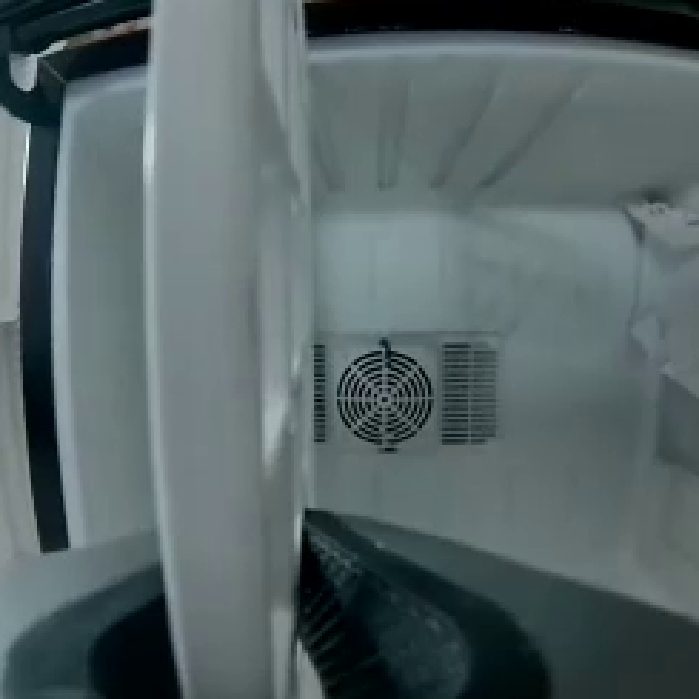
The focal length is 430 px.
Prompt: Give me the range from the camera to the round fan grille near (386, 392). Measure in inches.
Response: Approx. 9.7 in

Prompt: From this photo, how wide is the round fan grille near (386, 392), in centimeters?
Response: Approx. 5.6 cm

